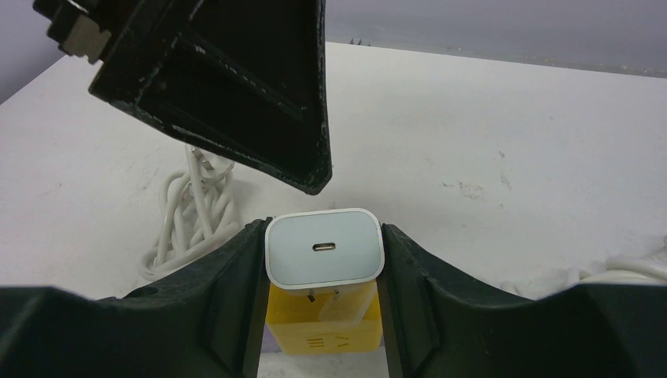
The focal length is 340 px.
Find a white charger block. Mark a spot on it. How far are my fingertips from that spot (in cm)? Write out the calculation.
Where the fingertips would meet: pixel (324, 230), depth ≈ 14.9 cm
White charger block: pixel (322, 244), depth ≈ 12.3 cm
Forward = object depth - fingertip depth = 12.3 - 14.9 = -2.6 cm
Right of the fingertips ≈ 0.0 cm
Down from the fingertips ≈ 0.2 cm
Straight-line distance = √(forward² + right² + down²) = √((-2.6)² + 0.0² + 0.2²) = 2.6 cm
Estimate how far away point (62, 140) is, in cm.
39.3
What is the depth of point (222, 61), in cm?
9.8
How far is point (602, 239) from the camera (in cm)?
26.4
